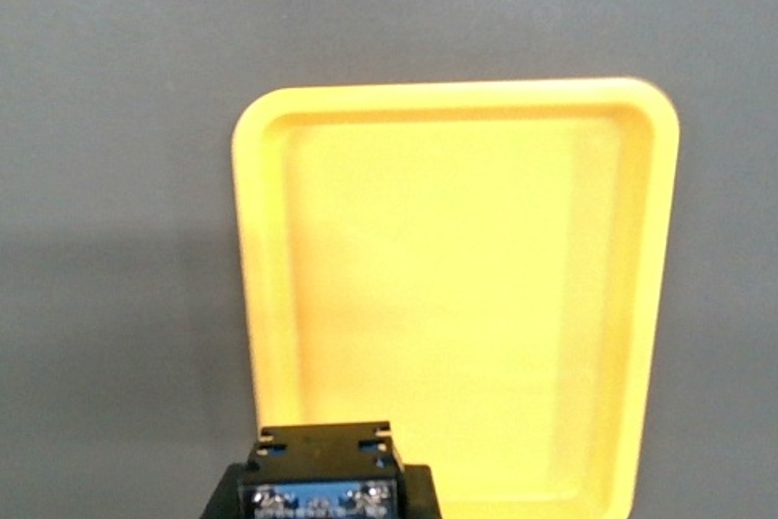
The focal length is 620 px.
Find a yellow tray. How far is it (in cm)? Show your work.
Pixel: (453, 242)
Endpoints: (248, 322), (656, 311)
Span in the image = √((656 - 248)² + (322 - 311)²) = 408 px
Physical span ≈ 26.4 cm
Depth = focal length · physical span / span in the image = 620 · 26.4 / 408 = 40.1 cm
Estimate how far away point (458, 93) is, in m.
0.36
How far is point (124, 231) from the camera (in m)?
0.42
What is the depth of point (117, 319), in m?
0.45
